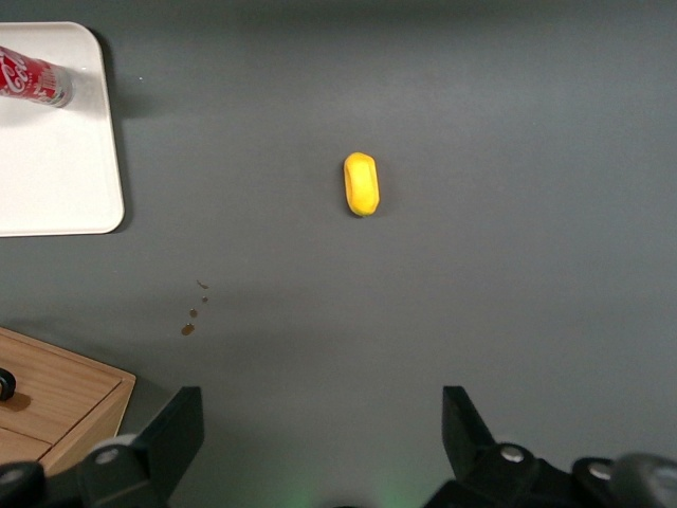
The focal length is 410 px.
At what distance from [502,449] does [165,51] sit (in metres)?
0.580

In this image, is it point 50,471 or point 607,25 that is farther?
point 607,25

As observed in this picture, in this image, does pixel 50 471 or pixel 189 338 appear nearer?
pixel 50 471

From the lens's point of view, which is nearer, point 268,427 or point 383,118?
point 383,118

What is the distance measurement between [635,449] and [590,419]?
0.338 ft

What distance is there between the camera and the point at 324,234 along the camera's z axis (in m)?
0.574

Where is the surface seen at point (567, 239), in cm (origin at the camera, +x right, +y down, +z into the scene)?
(32.8, -2.2, 59.2)

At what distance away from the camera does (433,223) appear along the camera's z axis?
57.8cm

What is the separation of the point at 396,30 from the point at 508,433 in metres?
0.628

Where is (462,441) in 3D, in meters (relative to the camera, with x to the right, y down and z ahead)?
(0.032, 0.051, 0.110)

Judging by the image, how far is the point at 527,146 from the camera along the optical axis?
0.561 metres

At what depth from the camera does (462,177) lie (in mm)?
566

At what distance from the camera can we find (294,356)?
0.611m

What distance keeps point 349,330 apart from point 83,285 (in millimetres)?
386

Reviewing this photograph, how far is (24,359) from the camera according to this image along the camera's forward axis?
0.540 metres

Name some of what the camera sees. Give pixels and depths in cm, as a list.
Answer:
- tray (58, 168): 53.7 cm
- bottle (32, 78): 44.8 cm

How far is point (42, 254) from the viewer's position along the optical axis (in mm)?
561

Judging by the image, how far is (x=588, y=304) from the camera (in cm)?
61.6
